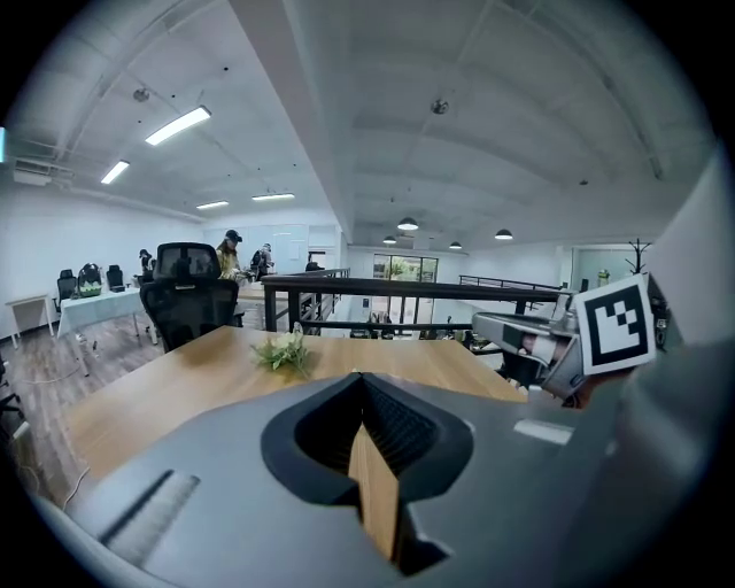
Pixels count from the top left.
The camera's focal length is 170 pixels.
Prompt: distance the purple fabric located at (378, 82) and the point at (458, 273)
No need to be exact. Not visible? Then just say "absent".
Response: absent

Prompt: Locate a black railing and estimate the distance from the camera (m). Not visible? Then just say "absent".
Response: (402, 287), 0.9 meters

